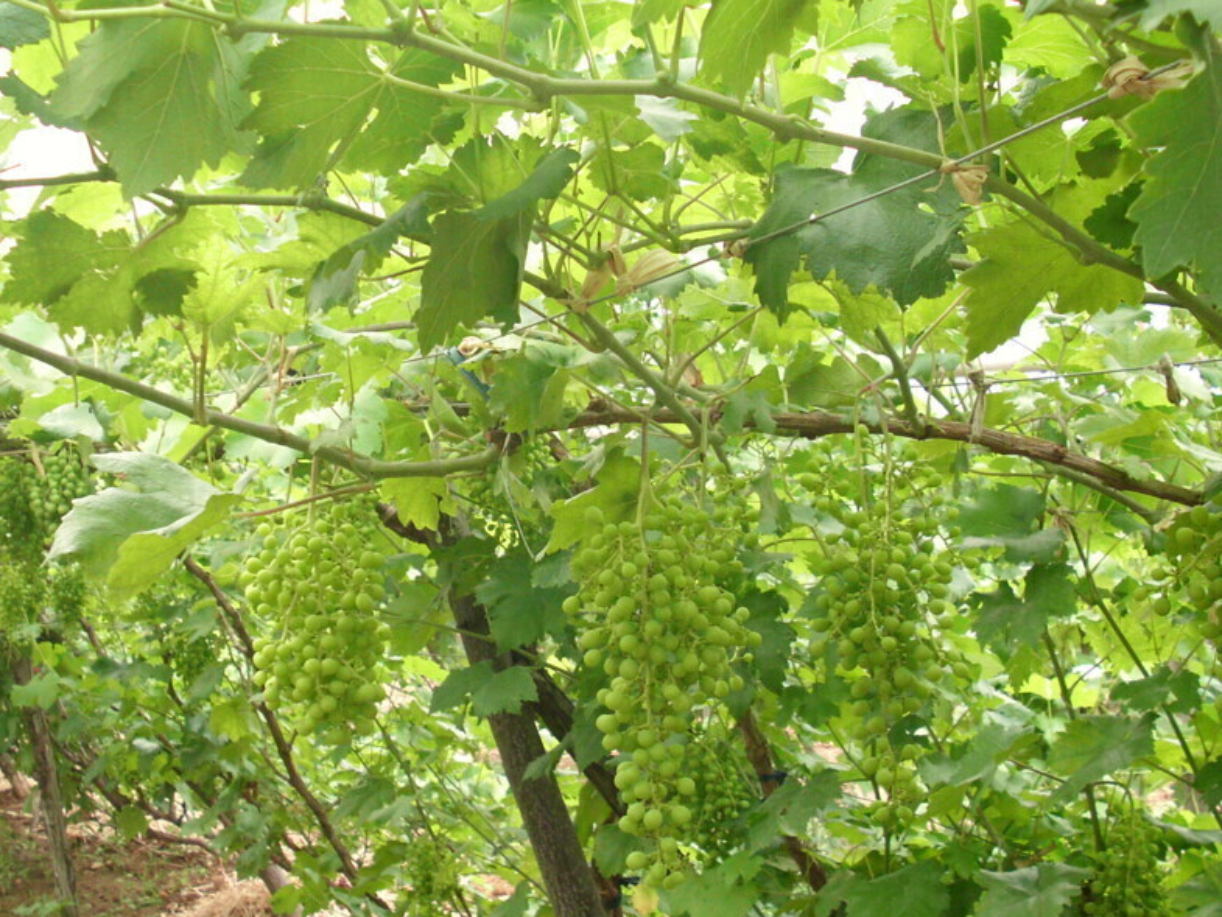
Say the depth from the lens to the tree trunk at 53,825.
298.3 cm

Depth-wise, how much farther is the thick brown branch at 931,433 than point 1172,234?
42.4 cm

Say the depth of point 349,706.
91.8 cm

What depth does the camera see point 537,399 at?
103.2 cm

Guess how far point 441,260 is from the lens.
86.7 cm

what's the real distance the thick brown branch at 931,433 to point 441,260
41.5 cm

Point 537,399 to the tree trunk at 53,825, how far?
240.5 cm

